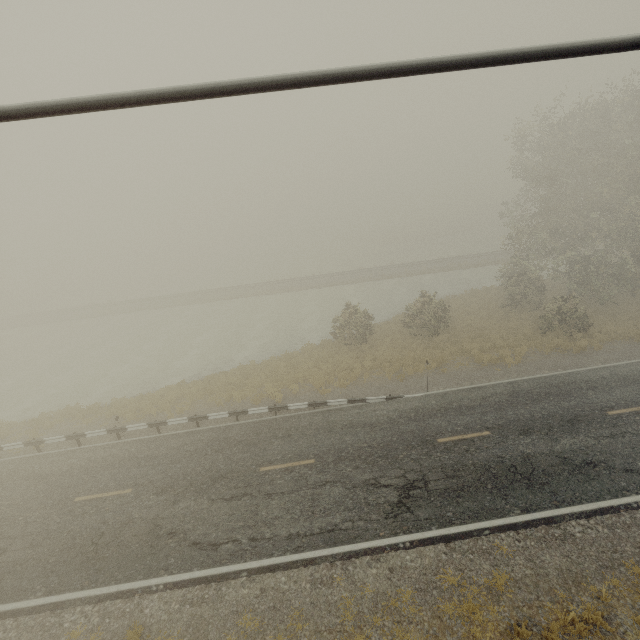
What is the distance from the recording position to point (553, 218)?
80.3 ft

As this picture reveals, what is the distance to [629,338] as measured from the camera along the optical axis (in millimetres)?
19859

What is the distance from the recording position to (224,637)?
8.16 meters

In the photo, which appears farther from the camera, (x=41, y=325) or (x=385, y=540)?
(x=41, y=325)

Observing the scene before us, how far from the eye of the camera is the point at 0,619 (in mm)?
9164

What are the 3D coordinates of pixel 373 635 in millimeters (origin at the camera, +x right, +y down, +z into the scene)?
(1310, 7726, 7836)

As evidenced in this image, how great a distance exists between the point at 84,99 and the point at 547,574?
1287cm

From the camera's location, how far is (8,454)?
16547mm

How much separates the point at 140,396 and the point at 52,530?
365 inches

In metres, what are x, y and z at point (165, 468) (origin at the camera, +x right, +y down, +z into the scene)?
(-6.65, 6.39, 13.77)

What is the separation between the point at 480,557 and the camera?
9180 millimetres

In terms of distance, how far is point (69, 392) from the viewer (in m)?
23.7

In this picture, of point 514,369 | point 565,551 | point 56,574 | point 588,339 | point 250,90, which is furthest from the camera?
point 588,339

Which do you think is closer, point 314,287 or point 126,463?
point 126,463

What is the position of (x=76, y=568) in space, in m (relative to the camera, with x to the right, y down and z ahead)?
(-7.72, 7.87, 10.14)

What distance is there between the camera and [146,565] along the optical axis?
9977 mm

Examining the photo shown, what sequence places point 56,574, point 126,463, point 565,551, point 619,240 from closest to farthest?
1. point 565,551
2. point 56,574
3. point 126,463
4. point 619,240

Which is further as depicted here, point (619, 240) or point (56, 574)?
point (619, 240)

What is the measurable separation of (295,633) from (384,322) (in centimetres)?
2121

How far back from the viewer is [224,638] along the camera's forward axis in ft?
26.7
